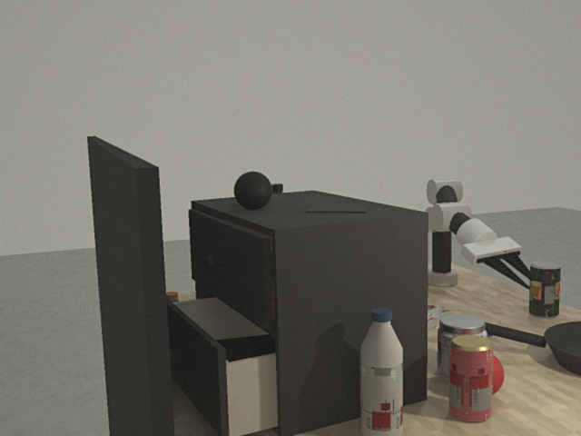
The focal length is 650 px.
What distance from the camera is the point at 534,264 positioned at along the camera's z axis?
1498 millimetres

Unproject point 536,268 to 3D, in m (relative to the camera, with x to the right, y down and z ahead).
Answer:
(0.564, 0.115, 1.485)

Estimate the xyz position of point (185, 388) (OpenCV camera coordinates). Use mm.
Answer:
(-178, 289, 1102)

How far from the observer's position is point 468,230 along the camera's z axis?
151.4 centimetres

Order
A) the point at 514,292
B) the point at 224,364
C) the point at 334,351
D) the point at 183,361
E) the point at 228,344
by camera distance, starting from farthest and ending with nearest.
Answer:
1. the point at 514,292
2. the point at 228,344
3. the point at 183,361
4. the point at 334,351
5. the point at 224,364

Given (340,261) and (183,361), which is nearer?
(340,261)

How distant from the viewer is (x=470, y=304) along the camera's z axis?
63.62 inches

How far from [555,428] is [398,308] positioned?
292mm

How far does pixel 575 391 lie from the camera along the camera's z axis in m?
1.107

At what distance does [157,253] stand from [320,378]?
1.630 ft

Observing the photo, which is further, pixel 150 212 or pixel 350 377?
pixel 350 377

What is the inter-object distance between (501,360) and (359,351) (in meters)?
0.388

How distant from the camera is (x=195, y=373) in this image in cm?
103.9

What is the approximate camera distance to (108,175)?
3.038ft

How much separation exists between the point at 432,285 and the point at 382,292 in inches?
32.15

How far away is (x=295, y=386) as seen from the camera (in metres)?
0.973

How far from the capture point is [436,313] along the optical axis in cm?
148.7
